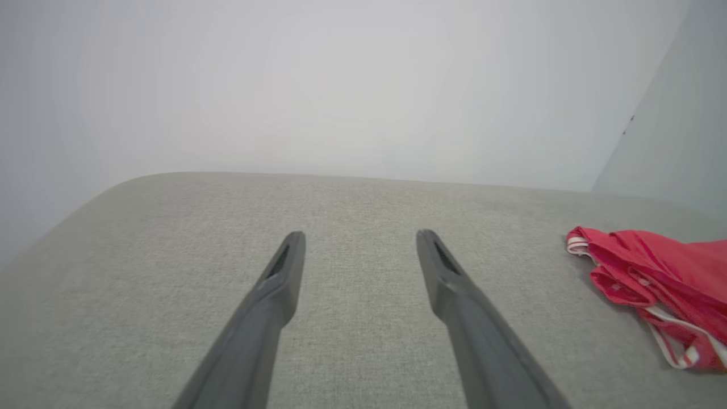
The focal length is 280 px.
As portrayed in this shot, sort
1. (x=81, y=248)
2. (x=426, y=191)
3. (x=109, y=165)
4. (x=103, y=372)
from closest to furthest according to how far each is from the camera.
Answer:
(x=103, y=372) < (x=81, y=248) < (x=426, y=191) < (x=109, y=165)

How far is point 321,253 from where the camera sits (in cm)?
28.4

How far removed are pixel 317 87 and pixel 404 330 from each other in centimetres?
46.9

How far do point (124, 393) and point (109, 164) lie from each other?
0.594 meters

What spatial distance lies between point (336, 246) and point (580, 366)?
0.736ft

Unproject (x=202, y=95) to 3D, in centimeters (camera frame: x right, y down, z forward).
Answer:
(-30.7, -18.6, 53.3)

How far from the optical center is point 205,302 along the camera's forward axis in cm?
22.7

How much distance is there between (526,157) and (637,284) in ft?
1.572

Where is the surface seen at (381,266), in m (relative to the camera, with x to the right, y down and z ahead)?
(0.018, 0.072, 0.271)

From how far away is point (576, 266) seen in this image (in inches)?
11.45

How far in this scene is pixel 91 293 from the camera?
231mm

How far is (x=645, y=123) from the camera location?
64.3 cm

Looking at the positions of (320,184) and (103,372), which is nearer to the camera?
(103,372)

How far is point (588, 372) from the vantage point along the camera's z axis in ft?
0.654

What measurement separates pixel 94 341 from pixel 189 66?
1.562ft

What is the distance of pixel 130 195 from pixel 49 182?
0.408 metres

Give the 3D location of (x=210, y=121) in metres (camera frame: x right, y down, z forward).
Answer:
(-0.305, -0.141, 0.557)

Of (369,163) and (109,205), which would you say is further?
(369,163)

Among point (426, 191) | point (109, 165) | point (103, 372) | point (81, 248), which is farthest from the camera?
point (109, 165)

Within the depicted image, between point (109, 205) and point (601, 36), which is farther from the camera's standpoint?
point (601, 36)

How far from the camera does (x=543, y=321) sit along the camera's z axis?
231 mm

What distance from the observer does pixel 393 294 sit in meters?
0.243

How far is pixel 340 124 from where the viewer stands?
0.586 m
